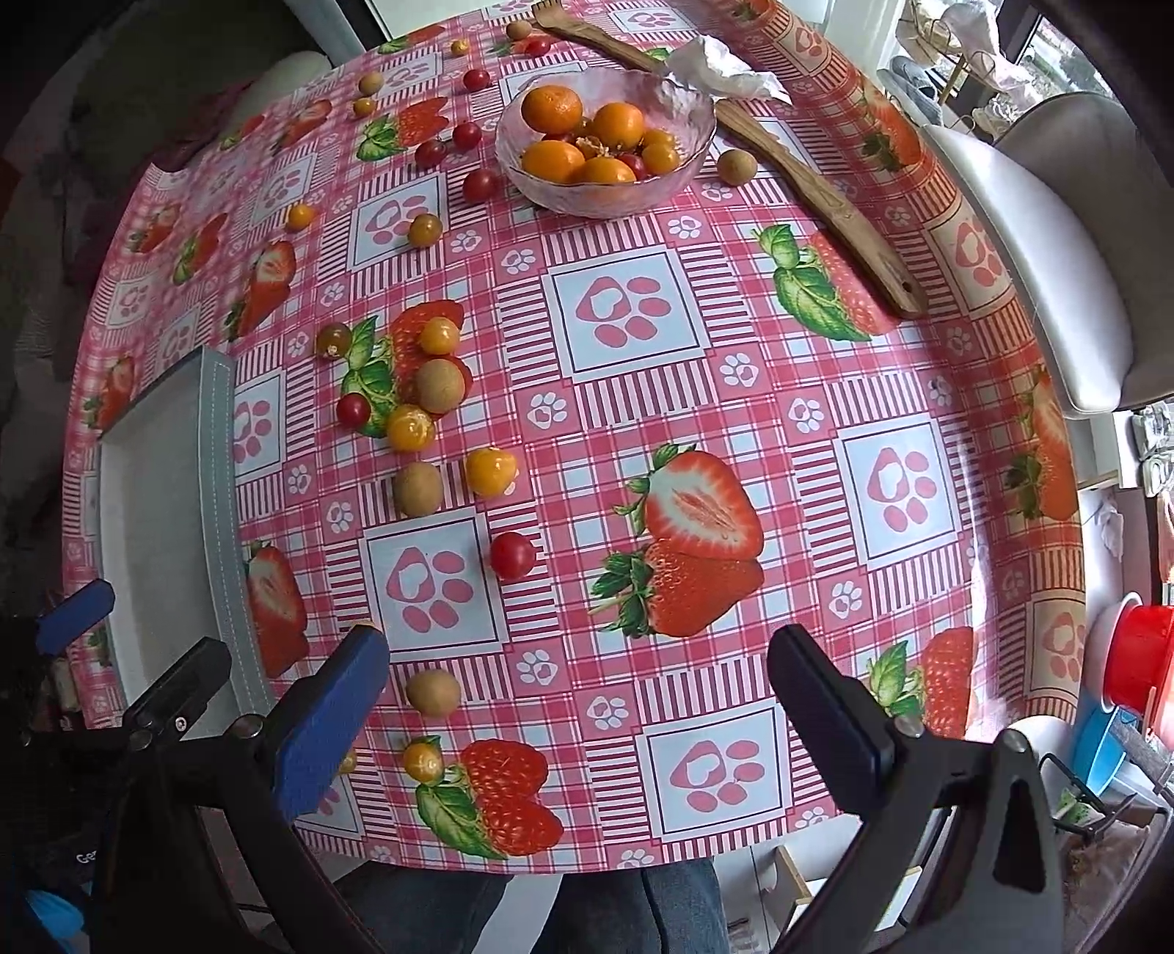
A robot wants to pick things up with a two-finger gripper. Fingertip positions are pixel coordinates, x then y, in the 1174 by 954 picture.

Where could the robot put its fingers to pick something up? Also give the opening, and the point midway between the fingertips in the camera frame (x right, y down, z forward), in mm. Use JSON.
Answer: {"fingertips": [[404, 390], [462, 437]], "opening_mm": 46, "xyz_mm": [-75, -46, 223]}

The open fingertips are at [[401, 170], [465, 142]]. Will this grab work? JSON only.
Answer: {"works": false, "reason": "blocked"}

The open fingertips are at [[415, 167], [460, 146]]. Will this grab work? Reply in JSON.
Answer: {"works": false, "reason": "blocked"}

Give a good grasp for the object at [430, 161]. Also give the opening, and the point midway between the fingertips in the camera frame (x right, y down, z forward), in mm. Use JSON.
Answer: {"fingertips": [[432, 183], [442, 136]], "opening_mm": 59, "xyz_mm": [-100, -248, 246]}

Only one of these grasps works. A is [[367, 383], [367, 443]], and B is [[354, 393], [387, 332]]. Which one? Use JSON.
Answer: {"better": "A", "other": "finger_hits_object"}

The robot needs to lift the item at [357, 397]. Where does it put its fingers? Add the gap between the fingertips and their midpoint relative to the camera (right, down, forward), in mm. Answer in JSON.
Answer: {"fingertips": [[346, 445], [376, 380]], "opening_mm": 41, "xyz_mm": [-121, -49, 231]}

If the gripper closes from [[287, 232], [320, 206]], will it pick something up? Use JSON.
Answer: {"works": true}

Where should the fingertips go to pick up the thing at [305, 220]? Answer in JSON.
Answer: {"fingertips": [[285, 252], [323, 191]]}

